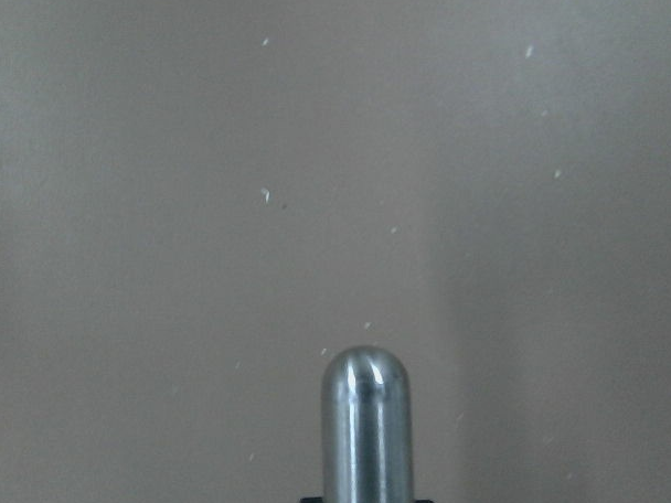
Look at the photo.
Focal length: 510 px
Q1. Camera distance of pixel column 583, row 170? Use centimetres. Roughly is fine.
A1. Maybe 30 centimetres.

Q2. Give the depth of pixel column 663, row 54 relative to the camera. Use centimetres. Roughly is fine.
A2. Roughly 31 centimetres from the viewpoint.

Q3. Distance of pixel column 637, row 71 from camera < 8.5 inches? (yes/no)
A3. no

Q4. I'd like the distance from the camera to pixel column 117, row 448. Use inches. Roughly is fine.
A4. 10 inches or so.

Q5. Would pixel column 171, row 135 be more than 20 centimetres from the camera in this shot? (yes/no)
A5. yes

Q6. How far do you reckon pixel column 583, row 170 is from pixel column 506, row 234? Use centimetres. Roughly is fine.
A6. About 6 centimetres apart.

